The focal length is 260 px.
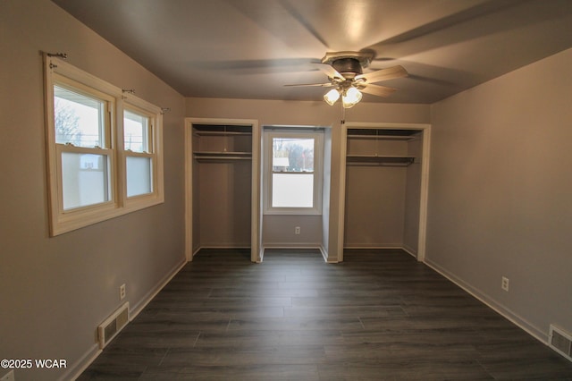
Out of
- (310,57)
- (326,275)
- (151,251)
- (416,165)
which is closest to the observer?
(310,57)

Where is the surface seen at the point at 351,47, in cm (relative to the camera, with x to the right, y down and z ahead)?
(53, -116, 210)

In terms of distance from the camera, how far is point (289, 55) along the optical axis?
223 centimetres

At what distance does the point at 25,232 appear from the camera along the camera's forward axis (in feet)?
4.53

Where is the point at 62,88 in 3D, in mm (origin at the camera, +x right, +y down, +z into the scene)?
(-1470, -666, 1693)

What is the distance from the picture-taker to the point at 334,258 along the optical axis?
156 inches

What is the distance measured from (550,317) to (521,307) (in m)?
0.25

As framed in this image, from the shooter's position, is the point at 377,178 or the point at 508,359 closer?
the point at 508,359

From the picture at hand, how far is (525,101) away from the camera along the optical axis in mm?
2371

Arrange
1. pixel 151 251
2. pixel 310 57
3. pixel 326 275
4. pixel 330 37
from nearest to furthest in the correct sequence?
pixel 330 37 → pixel 310 57 → pixel 151 251 → pixel 326 275

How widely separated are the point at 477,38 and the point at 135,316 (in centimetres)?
369

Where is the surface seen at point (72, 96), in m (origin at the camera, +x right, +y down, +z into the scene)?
(-1.48, -0.66, 1.80)

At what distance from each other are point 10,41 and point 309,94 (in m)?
2.77

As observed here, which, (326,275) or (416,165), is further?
(416,165)

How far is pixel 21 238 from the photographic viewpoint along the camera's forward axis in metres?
1.36

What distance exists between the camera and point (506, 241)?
2.54 m

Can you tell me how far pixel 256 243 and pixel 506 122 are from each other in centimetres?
330

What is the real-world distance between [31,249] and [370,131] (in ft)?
14.3

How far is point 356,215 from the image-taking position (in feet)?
15.2

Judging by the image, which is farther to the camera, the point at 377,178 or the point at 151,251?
the point at 377,178

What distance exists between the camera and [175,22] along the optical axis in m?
1.77

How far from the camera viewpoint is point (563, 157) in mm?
2035

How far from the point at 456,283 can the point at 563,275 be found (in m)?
1.30
